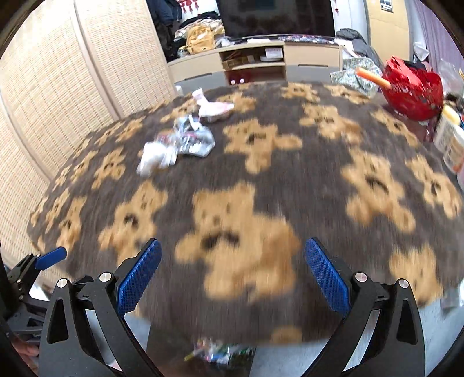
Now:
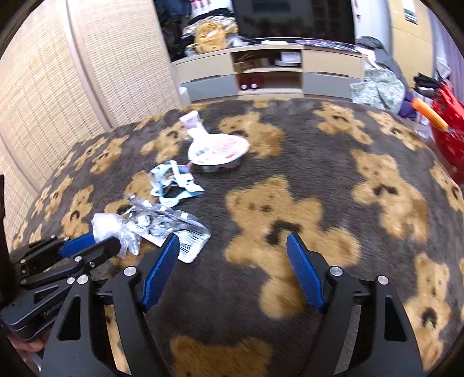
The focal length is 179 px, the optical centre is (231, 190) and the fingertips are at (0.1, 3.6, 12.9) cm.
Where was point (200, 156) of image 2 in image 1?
[205, 113]
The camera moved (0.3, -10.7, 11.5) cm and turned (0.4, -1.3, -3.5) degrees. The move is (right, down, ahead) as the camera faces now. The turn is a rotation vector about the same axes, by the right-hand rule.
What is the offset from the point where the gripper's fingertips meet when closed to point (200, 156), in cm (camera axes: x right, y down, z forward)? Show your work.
Match in image 1: (205, 113)
Lens distortion: too large to triangulate
Depth by eye ≈ 19.9 cm
Right of the camera ≈ -3.6 cm
Down from the camera ≈ -3.9 cm
From the fingertips = (right, down, depth) - fingertips = (-3.6, -3.9, 19.9) - (0.1, 3.6, 12.9) = (-3.7, -7.5, 7.0) cm
Between the fingers? no
